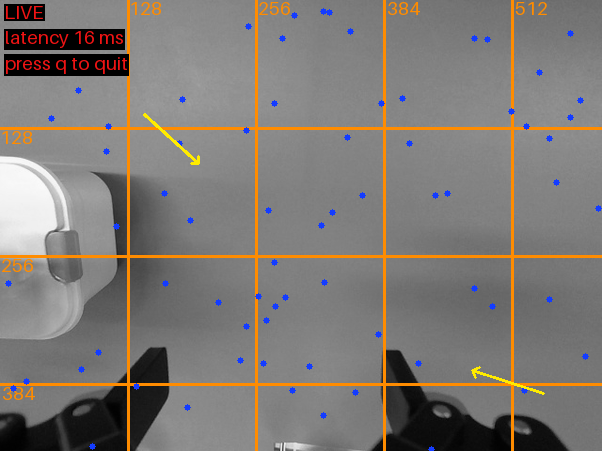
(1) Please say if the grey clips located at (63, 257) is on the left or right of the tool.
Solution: left
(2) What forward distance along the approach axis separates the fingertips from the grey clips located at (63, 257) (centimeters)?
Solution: approximately 28.4 cm
